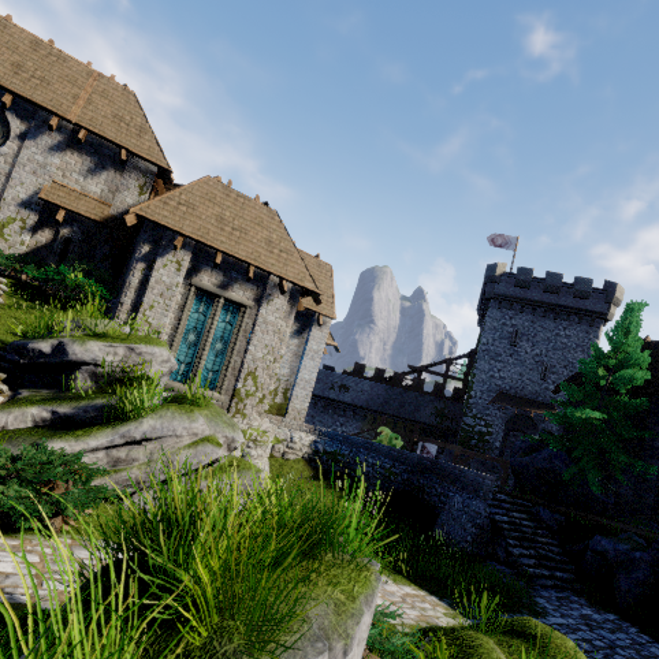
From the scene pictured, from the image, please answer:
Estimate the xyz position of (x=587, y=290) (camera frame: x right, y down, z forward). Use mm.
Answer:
(22464, -3324, 36480)

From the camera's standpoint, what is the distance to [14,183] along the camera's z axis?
54.4ft

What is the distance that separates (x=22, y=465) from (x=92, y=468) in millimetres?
903

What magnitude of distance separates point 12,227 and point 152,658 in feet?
58.3

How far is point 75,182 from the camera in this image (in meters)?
17.6

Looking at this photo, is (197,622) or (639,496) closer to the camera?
(197,622)

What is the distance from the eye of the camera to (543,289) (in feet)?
124

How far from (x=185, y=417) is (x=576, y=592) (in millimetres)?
11931

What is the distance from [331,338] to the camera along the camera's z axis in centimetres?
2260

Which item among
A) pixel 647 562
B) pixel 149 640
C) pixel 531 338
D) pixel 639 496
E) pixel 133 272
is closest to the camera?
pixel 149 640

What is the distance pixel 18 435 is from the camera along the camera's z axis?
8.23 m

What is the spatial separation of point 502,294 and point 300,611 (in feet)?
130

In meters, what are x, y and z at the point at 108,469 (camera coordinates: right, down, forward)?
(-3.94, 2.56, 8.11)

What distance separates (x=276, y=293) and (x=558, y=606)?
13.7 meters

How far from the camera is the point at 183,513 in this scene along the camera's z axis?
321 centimetres

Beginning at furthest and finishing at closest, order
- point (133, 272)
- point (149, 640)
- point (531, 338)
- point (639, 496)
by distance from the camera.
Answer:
point (531, 338) → point (639, 496) → point (133, 272) → point (149, 640)

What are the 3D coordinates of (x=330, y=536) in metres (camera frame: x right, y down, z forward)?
(0.01, 1.93, 3.91)

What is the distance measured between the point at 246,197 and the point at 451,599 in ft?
53.6

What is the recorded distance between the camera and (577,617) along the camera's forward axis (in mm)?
9503

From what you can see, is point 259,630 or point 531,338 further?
point 531,338

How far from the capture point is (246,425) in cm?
1661

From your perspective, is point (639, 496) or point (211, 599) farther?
point (639, 496)

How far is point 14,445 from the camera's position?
7.89 meters
